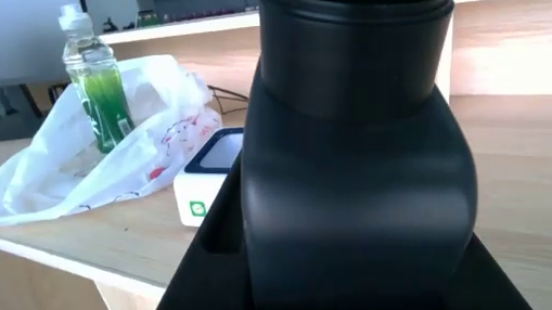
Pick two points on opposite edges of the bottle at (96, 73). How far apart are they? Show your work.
Physical size ≈ 6.4 cm
Endpoints: (74, 83), (116, 66)
Size in the image = √((116 - 74)² + (83 - 66)²) = 45 px
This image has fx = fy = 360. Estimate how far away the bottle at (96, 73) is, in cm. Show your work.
Distance from the camera = focal length × physical size / size in the image = 360 × 6.4 / 45 = 51.2 cm
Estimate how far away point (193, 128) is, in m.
0.51
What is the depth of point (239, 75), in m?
0.75
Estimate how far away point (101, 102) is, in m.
0.53
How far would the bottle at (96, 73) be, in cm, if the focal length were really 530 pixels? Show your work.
Distance from the camera = focal length × physical size / size in the image = 530 × 6.4 / 45 = 75.4 cm
